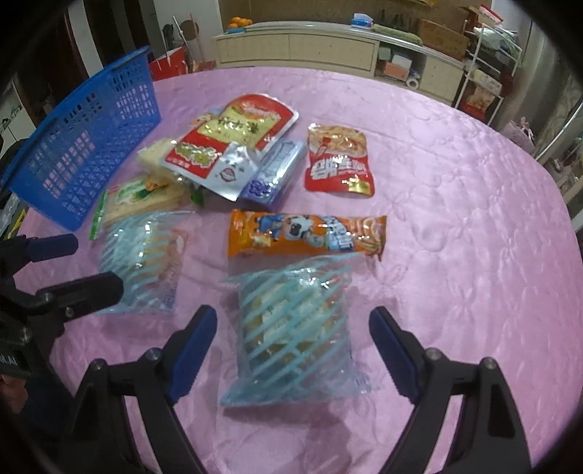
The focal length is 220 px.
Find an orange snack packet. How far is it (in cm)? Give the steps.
Location: (254, 232)
Opposite edges: (229, 233), (385, 239)
Apparent size = sqrt((385 - 229)^2 + (239 - 233)^2) = 156 px
Actual size ≈ 10.1 cm
Depth = focal length * actual size / apparent size = 220 * 10.1 / 156 = 14.2 cm
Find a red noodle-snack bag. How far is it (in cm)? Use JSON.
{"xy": [339, 155], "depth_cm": 18.6}
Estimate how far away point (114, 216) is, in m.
0.159
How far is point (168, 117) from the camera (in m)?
0.258
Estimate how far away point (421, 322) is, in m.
0.127
